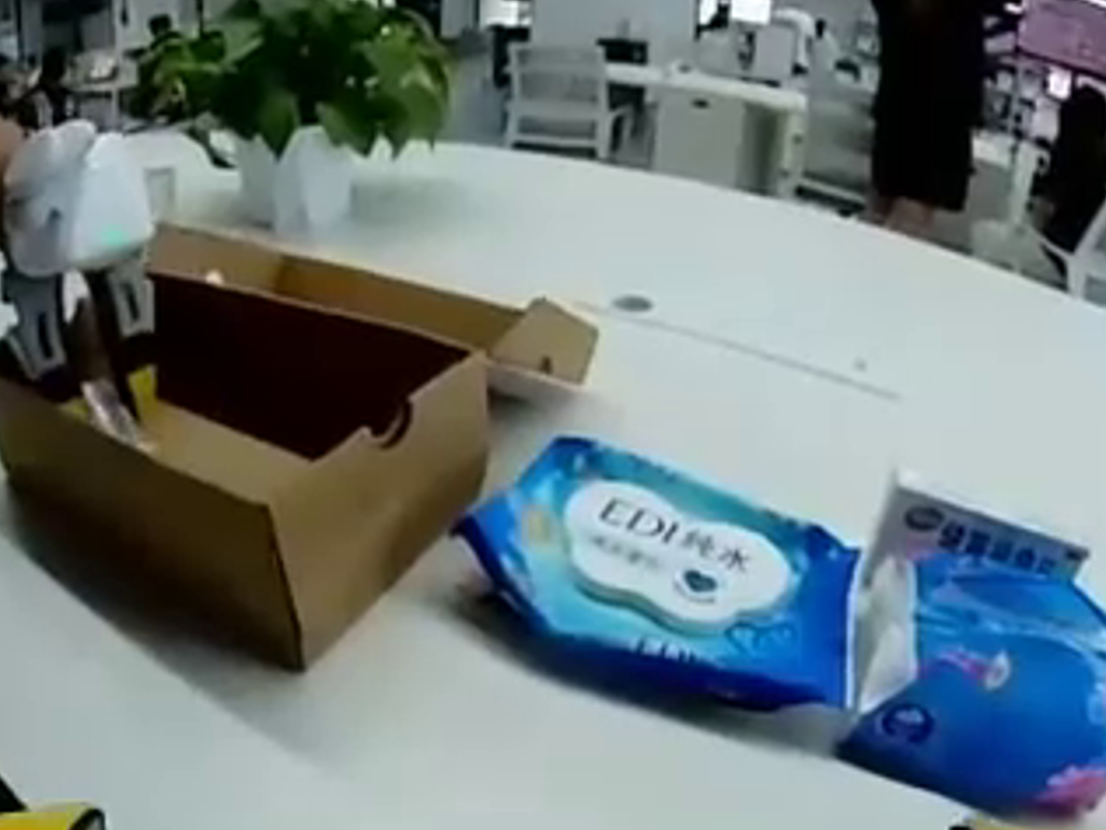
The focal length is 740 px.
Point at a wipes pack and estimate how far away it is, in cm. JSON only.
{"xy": [663, 579], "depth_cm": 31.9}
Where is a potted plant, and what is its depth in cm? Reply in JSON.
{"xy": [320, 78], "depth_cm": 71.3}
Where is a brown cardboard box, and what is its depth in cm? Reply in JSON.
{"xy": [288, 551], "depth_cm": 27.1}
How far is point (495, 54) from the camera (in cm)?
492.9
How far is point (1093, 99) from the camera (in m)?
1.859
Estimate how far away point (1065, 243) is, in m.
2.003
